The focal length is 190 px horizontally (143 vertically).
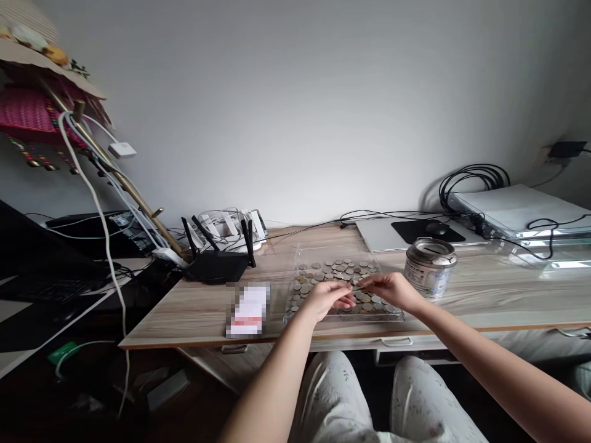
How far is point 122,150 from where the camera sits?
24.78 inches

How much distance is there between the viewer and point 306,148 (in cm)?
134.9

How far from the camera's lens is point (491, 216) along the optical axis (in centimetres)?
59.8

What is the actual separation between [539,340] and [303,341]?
0.656 m

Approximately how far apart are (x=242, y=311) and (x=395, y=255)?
443 mm

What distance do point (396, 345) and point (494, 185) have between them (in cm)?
91.9

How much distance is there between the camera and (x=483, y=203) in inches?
26.21

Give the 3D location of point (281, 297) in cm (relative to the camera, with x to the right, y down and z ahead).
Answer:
(-3.3, 26.0, 50.4)

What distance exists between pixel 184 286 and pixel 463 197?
43.06 inches

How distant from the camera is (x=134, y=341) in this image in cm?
46.9

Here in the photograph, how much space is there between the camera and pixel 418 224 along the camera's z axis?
0.682m

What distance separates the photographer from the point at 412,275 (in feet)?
1.379

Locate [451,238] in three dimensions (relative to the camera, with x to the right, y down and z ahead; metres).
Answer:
(0.518, 0.076, 0.598)

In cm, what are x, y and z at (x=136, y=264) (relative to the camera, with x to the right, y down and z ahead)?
(-69.4, 24.9, 90.7)

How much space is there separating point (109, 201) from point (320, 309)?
111.4cm

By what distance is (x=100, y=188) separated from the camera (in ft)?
2.969

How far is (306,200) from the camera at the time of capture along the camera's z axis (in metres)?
1.300

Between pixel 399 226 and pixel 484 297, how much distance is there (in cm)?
37.1
